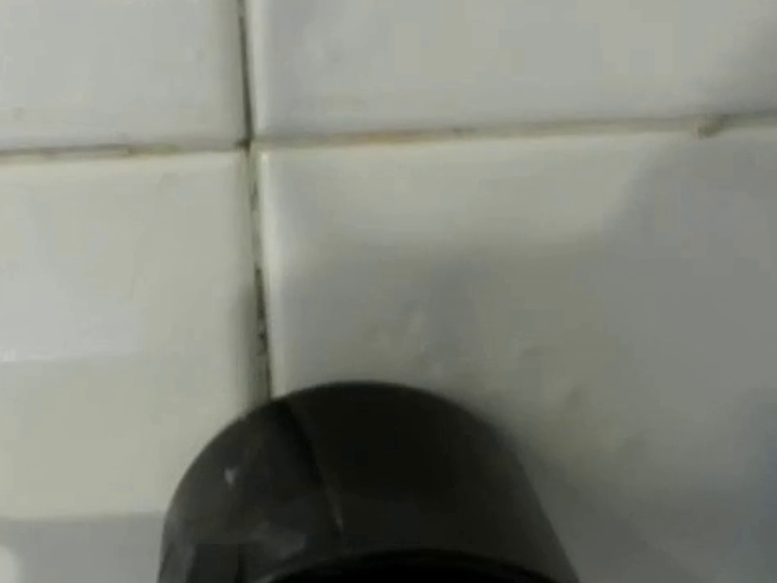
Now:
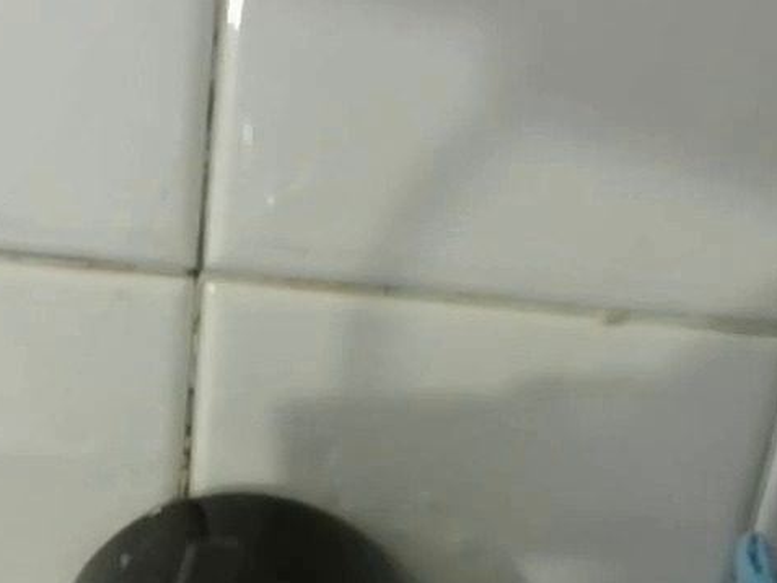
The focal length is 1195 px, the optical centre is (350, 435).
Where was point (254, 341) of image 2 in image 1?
[320, 208]
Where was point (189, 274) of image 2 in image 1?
[239, 146]
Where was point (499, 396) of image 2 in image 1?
[590, 230]
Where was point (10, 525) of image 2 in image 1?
[90, 437]
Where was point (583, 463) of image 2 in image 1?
[687, 289]
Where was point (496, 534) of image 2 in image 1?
[599, 377]
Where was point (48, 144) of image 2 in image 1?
[63, 22]
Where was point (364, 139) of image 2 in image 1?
out of view
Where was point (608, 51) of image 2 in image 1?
out of view
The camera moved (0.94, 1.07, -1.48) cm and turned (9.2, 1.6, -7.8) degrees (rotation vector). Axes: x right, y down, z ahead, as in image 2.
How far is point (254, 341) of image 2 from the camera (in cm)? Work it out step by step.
In image 1: (320, 208)
Lens distortion: small
Without the rotation = (320, 208) rotated by (-9.2, -1.6, 7.8) degrees = (305, 398)
Shift in y = 398 - 341 = 57 px
Pixels from centre = 398 - 435 = -37 px
Depth = (focal length × move down - pixels from centre × move ahead) / shift = (1195 × 1.07 - (-37) × (-1.48)) / 57 = (1278.65 - 54.76) / 57 = 1223.89 / 57 = 21.5 cm
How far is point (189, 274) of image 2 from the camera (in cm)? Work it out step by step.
In image 1: (239, 146)
Lens distortion: small
Without the rotation = (239, 146) rotated by (-9.2, -1.6, 7.8) degrees = (235, 328)
Shift in y = 328 - 274 = 54 px
Pixels from centre = 328 - 435 = -107 px
Depth = (focal length × move down - pixels from centre × move ahead) / shift = (1195 × 1.07 - (-107) × (-1.48)) / 54 = (1278.65 - 158.36) / 54 = 1120.29 / 54 = 20.7 cm
